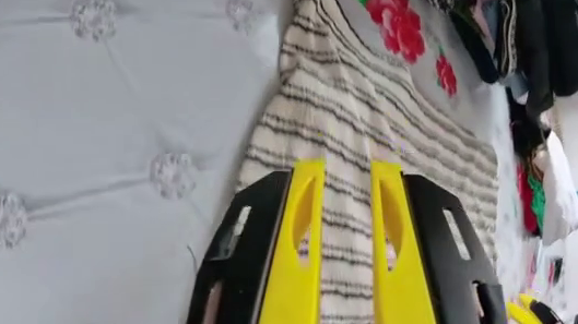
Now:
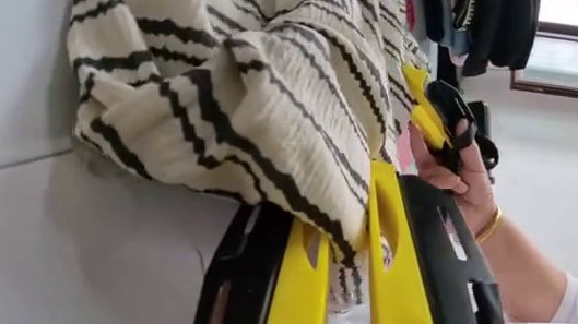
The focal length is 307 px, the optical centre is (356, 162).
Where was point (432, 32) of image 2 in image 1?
[486, 75]
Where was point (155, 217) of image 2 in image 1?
out of view
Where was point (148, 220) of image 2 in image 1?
out of view
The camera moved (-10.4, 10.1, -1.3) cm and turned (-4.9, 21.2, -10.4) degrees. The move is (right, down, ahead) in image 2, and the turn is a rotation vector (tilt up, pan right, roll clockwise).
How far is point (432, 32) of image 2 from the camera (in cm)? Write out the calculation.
Same point in image 1: (486, 75)
Lens distortion: too large to triangulate
Depth ≈ 68.7 cm
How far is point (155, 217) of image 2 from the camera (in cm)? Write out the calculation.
Same point in image 1: out of view, so can't triangulate
Depth ≈ 11.4 cm
